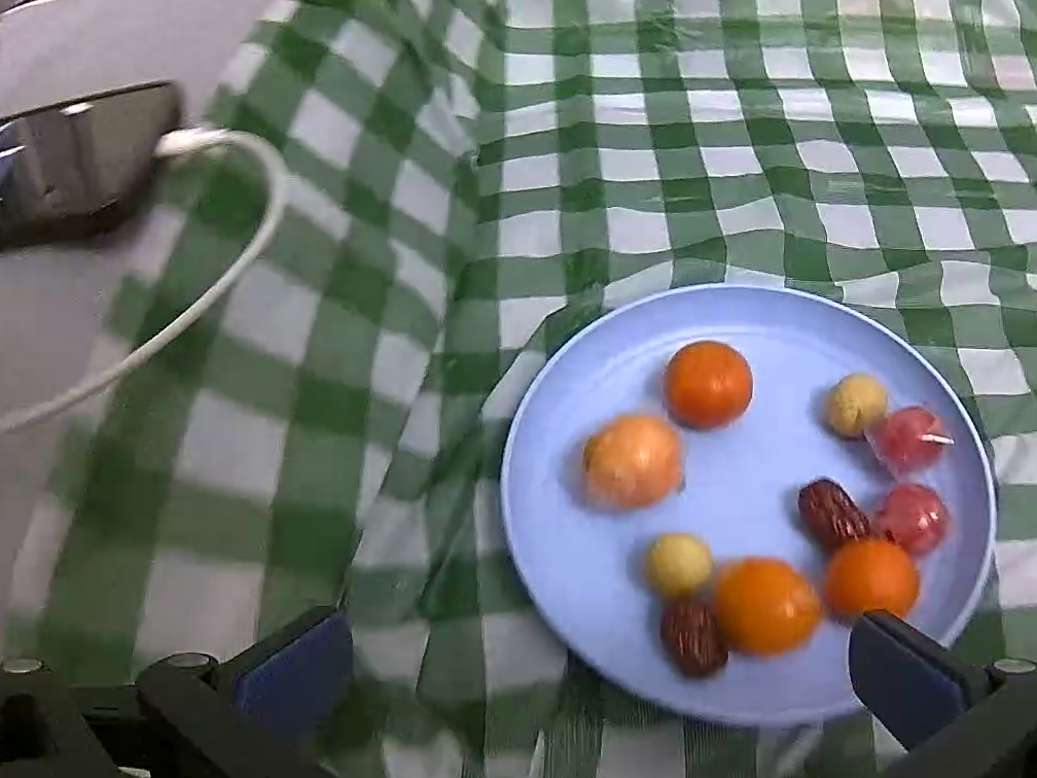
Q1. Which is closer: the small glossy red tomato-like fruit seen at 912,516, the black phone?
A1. the black phone

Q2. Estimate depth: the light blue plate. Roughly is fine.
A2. 295 millimetres

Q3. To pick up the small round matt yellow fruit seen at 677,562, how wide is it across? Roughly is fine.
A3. 25 millimetres

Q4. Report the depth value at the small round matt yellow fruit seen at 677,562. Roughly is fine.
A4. 277 millimetres

